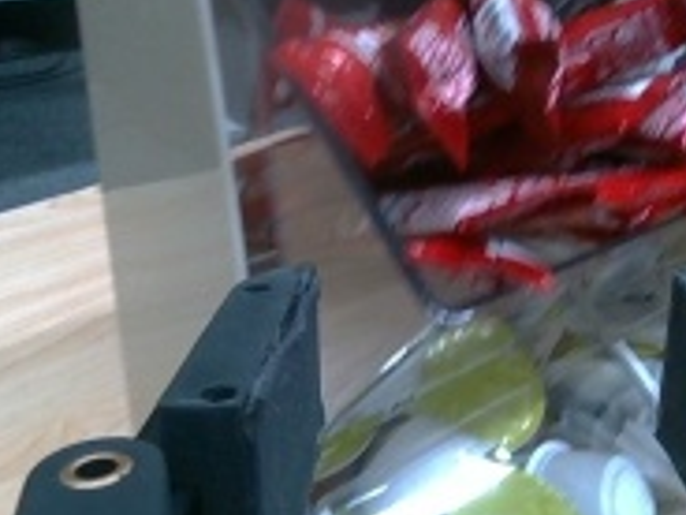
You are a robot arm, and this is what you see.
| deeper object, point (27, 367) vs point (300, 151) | Point (27, 367). |
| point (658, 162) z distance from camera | 165 mm. |
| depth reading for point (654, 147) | 164 mm. |
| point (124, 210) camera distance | 235 mm. |
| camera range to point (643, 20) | 190 mm. |
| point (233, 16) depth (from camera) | 161 mm. |
